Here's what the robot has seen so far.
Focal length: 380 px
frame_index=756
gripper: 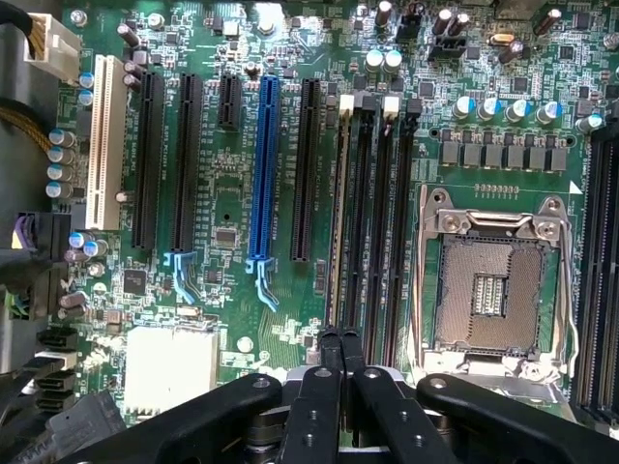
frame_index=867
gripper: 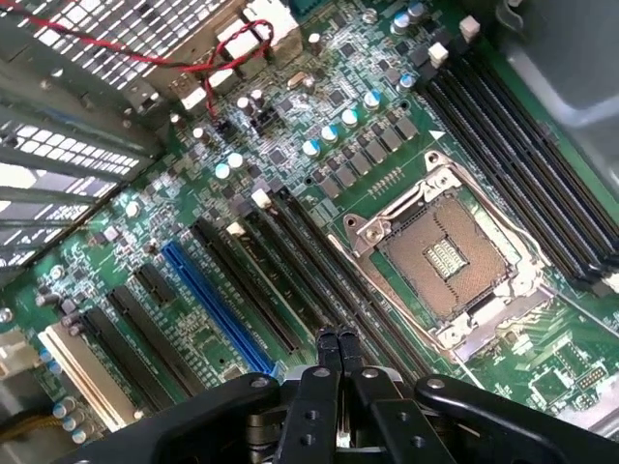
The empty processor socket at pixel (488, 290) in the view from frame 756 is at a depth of 18.9 cm.
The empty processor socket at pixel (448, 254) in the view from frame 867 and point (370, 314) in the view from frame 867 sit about 5.4 cm from each other.
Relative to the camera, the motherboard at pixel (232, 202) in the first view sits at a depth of 19.8 cm.
